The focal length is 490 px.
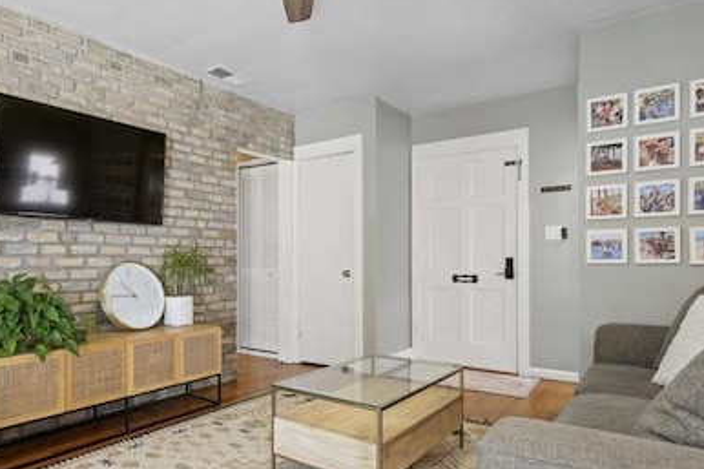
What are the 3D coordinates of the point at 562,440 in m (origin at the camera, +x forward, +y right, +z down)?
(0.99, 0.40, 0.40)

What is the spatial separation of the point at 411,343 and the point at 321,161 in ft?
6.54

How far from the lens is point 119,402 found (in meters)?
3.02

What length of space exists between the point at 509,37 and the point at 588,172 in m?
1.01

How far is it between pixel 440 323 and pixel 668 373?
2.70m

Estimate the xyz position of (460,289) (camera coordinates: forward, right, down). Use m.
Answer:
(4.76, 0.97, 0.53)

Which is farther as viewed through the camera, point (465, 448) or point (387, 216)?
point (387, 216)

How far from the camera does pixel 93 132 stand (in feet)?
9.71

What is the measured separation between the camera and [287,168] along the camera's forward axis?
491 centimetres

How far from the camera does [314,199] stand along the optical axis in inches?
190

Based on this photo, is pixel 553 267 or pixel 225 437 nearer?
pixel 225 437

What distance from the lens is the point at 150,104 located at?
3388mm

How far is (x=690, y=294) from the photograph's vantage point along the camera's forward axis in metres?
3.10

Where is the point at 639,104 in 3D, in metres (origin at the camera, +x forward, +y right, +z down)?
(3.27, 1.67, -0.76)

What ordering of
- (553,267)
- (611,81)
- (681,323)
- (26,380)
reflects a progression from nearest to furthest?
(26,380) → (681,323) → (611,81) → (553,267)

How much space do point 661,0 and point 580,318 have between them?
6.18ft

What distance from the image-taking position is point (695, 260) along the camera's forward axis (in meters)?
3.10

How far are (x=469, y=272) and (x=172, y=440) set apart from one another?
121 inches

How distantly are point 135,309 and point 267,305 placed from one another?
2.24m

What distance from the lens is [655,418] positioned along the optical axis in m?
1.13

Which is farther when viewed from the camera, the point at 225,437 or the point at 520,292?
the point at 520,292

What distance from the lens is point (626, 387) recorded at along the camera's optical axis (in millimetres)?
2292

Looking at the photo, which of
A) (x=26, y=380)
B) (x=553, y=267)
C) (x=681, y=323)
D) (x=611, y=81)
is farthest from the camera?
(x=553, y=267)
